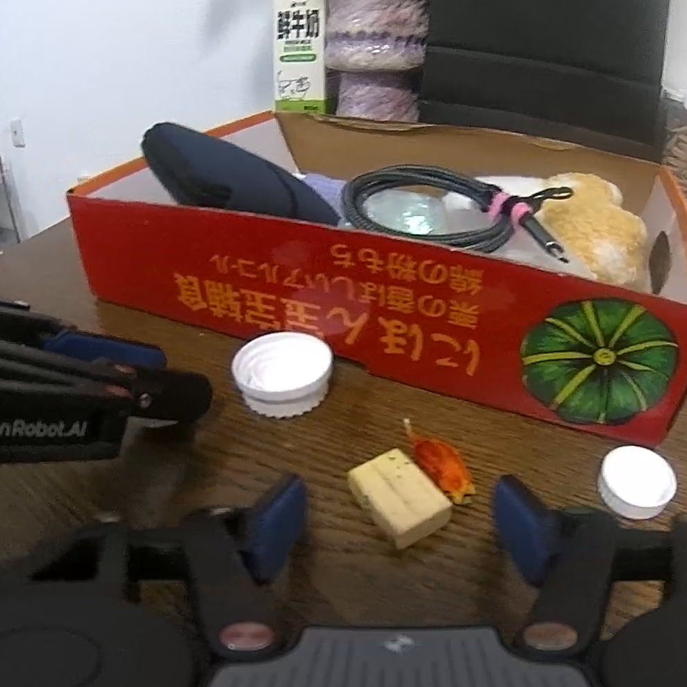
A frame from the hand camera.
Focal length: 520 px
Operator: Width across the cream block, please. No need to be exact.
Robot: 33 millimeters
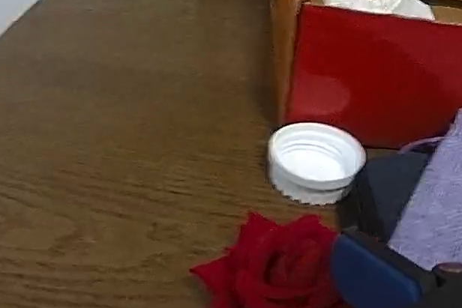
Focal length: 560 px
Operator: Width across the white lid, please. No need to be exact.
Robot: 39 millimeters
